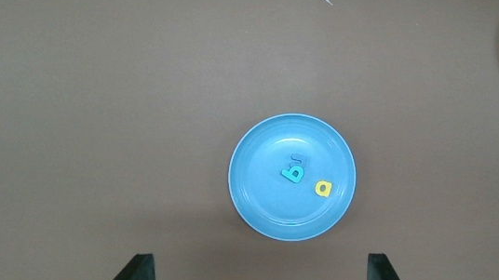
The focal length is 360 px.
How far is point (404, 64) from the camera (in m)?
0.601
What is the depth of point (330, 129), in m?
0.563
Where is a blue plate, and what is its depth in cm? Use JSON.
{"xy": [287, 209], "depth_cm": 57.6}
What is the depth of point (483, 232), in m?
0.606
